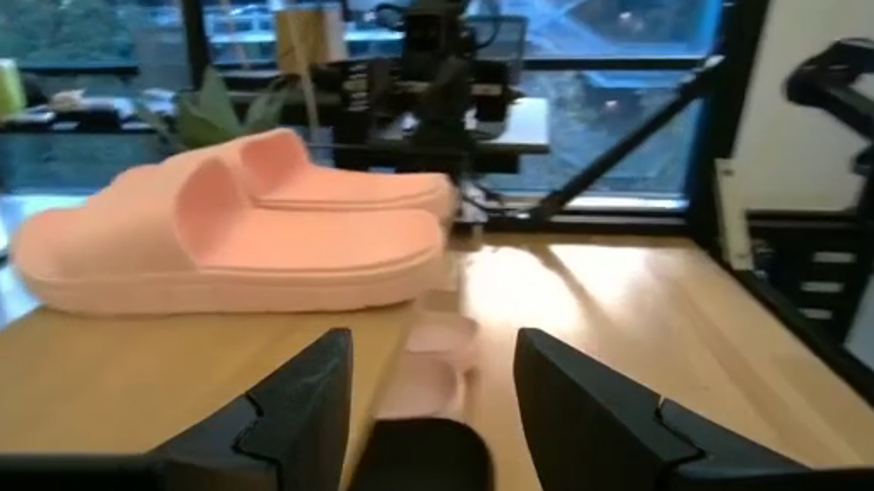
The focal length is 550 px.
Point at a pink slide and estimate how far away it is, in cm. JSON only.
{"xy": [168, 248], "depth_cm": 26.2}
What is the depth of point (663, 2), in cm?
289.2
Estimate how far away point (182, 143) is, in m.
0.646
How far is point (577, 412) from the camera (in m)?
0.078
